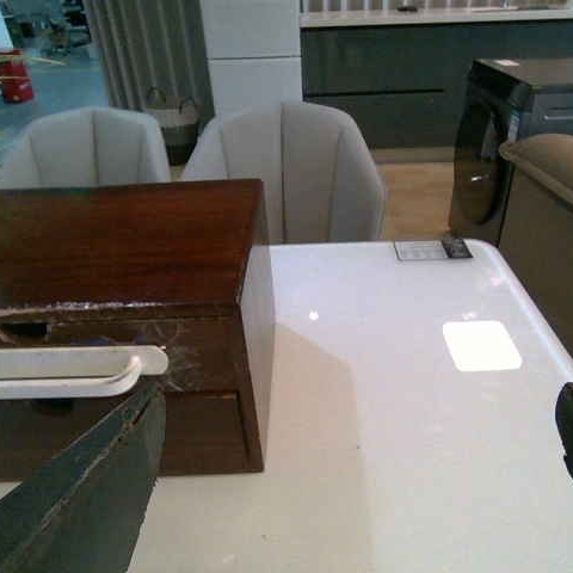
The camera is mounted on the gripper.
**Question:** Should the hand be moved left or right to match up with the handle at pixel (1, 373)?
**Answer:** left

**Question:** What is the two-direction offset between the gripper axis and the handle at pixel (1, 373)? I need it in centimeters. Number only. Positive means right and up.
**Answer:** [-26.2, -17.4]

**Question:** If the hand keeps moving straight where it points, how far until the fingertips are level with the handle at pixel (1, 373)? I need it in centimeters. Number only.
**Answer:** 21.6

